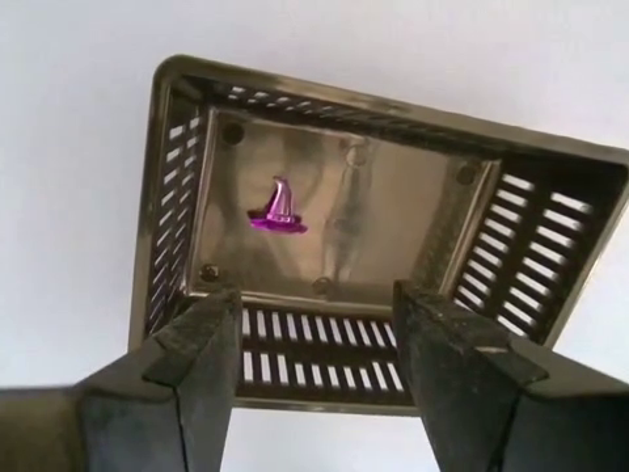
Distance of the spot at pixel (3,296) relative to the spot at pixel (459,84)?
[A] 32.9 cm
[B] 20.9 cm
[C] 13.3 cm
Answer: [B] 20.9 cm
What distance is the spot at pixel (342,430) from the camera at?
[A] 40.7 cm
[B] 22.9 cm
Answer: [B] 22.9 cm
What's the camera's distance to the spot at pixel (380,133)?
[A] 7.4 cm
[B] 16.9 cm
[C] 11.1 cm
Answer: [B] 16.9 cm
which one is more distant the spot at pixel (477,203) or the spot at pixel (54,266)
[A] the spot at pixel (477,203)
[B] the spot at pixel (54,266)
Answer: [A] the spot at pixel (477,203)
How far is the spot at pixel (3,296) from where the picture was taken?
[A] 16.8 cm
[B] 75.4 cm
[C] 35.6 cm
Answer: [A] 16.8 cm
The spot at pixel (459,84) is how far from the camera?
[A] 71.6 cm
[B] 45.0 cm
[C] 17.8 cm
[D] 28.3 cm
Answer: [C] 17.8 cm
